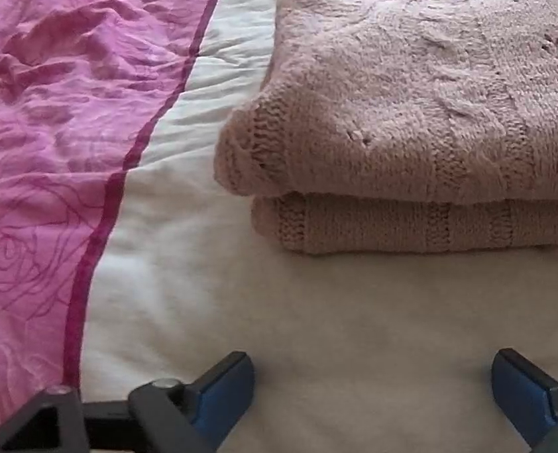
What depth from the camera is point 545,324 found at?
0.145 meters

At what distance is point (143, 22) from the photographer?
0.384 m

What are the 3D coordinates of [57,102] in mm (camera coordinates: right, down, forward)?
(-151, -82, 299)

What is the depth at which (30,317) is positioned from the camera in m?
0.179

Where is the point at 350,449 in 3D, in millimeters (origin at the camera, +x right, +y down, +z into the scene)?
(19, 66, 135)

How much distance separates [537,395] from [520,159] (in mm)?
72

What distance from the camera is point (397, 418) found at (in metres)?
0.138

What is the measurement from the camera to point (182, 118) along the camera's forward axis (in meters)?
0.241

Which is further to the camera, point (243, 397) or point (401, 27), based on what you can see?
point (401, 27)

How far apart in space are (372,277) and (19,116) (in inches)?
10.71

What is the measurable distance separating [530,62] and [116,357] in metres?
0.182

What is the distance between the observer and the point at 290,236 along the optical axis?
0.547 feet

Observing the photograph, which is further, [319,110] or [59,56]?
[59,56]

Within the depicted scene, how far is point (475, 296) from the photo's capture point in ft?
0.510

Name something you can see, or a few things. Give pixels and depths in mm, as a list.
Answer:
- bed [2, 178]: 247 mm
- pink knitted sweater [499, 112]: 141 mm

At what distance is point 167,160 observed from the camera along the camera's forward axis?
215 mm

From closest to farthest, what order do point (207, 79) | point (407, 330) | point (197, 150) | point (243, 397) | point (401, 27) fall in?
point (243, 397) → point (407, 330) → point (401, 27) → point (197, 150) → point (207, 79)

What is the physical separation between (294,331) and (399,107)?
8.1 centimetres
